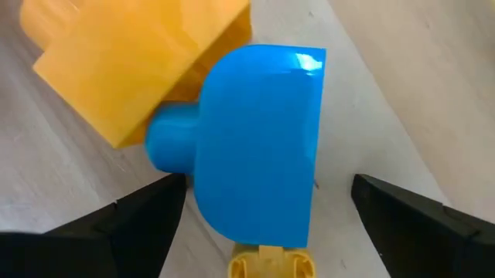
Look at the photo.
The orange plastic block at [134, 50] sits 2.8in from the gripper's fingertips.
